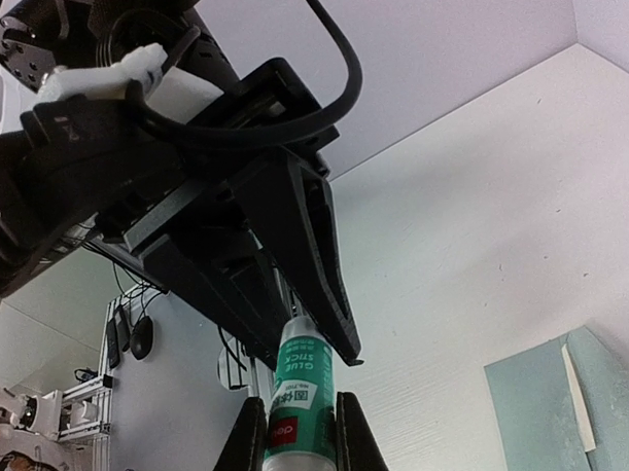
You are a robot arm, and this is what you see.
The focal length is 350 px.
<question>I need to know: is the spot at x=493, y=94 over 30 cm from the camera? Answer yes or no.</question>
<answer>yes</answer>
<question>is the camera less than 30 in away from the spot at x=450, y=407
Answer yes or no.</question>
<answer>yes</answer>
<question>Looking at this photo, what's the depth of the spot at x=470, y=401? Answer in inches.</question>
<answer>around 13.6 in</answer>
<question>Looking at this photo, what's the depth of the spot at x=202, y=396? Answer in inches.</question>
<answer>around 21.3 in</answer>
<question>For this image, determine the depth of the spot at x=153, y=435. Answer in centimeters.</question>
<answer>around 54.7 cm</answer>
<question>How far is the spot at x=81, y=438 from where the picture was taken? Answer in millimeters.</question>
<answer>around 629 mm</answer>
